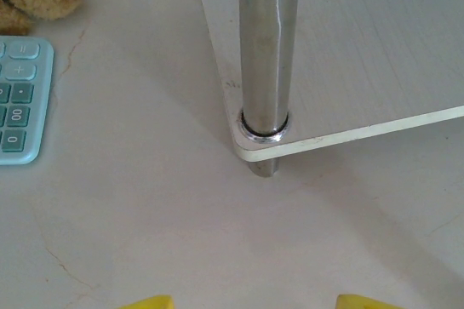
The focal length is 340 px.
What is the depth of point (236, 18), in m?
0.221
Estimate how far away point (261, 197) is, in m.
0.248
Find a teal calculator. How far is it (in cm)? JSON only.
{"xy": [14, 65], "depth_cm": 27.4}
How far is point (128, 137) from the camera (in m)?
0.267
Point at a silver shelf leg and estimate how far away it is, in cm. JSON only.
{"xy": [268, 5], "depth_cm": 13.1}
